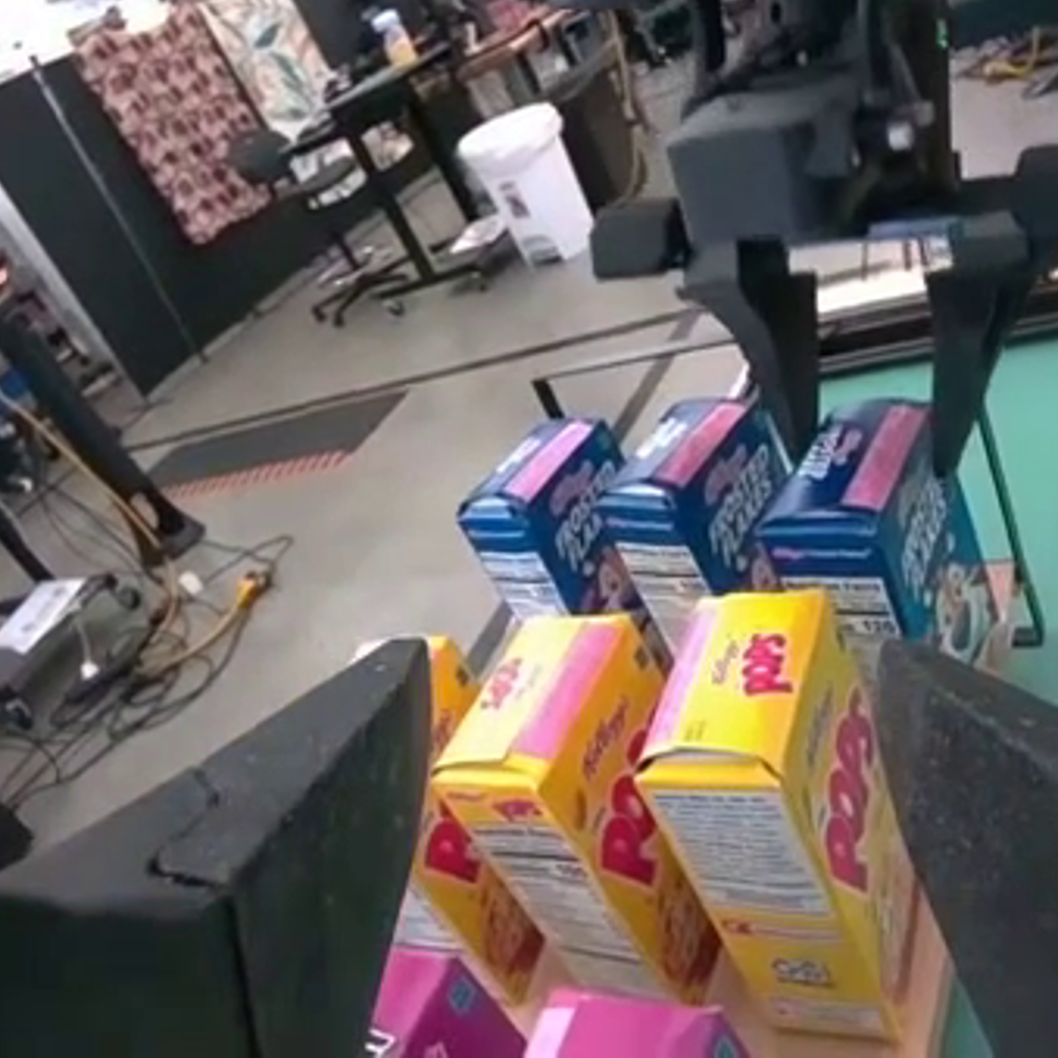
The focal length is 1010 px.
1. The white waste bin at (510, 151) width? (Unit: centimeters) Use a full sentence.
Width-wise, the white waste bin at (510, 151) comes in at 36.1 centimeters.
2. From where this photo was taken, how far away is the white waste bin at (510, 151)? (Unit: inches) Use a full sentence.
From the lens, the white waste bin at (510, 151) is about 165.5 inches away.
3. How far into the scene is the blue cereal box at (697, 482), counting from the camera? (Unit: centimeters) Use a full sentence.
The depth of the blue cereal box at (697, 482) is 38.2 centimeters.
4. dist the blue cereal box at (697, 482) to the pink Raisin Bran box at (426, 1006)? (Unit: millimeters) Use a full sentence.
The blue cereal box at (697, 482) and the pink Raisin Bran box at (426, 1006) sit about 210 millimeters from each other.
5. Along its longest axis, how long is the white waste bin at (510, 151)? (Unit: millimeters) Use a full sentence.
At full length, the white waste bin at (510, 151) measures close to 624 millimeters.
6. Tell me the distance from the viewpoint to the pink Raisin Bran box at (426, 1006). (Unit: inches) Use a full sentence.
The camera sees the pink Raisin Bran box at (426, 1006) at a depth of 9.3 inches.
